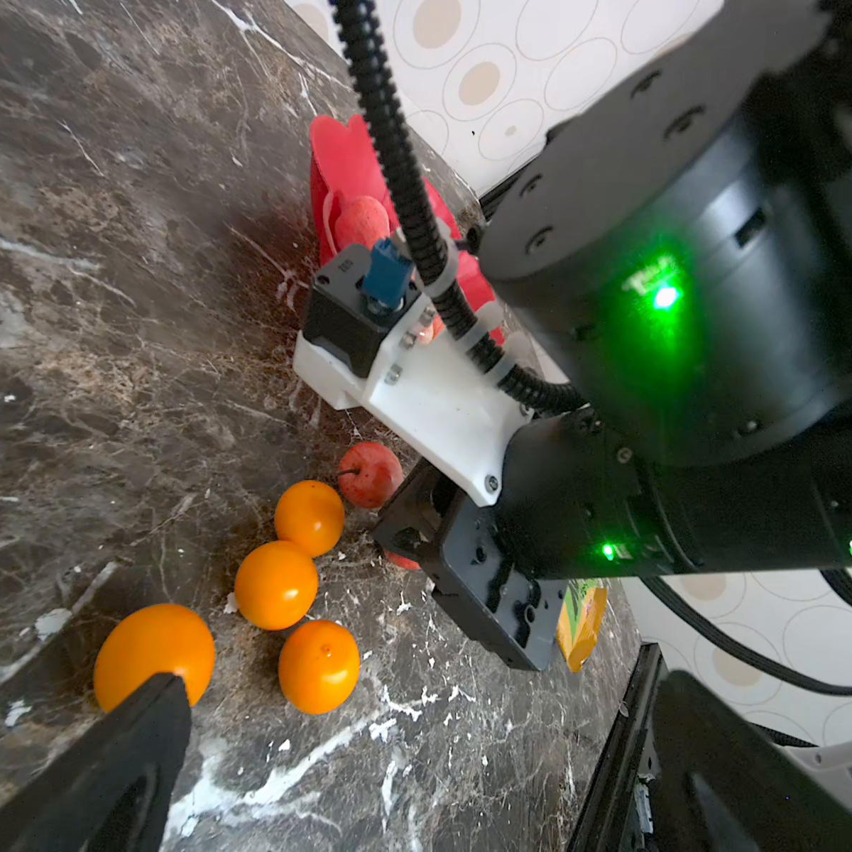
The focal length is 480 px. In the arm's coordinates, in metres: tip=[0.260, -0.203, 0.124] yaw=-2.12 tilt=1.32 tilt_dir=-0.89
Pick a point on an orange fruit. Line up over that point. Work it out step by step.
Orange fruit: at (161, 637)
Going straight down, the gripper lands at: (124, 748)
Gap right in the picture: about -0.011 m, after correcting for the viewing angle (in raw pixels, the point is right of the landing spot)
Gap up in the picture: about 0.024 m
Picture right, in the arm's axes = (cos(yaw), sin(yaw)) = (cos(-2.12), sin(-2.12)) = (-0.522, -0.853)
Picture up, in the arm's axes = (-sin(yaw), cos(yaw)) = (0.853, -0.522)
Move = gap right * picture right + gap up * picture up = -0.011 * (-0.522, -0.853) + 0.024 * (0.853, -0.522) = (0.026, -0.003) m
Goal = tip + move = (0.260, -0.203) + (0.026, -0.003) = (0.286, -0.206) m
Length of the move = sqrt(0.026^2 + (-0.003)^2) = 0.026 m
Lined up to begin with (within 0.02 m)? 0.026 >= 0.02, so no
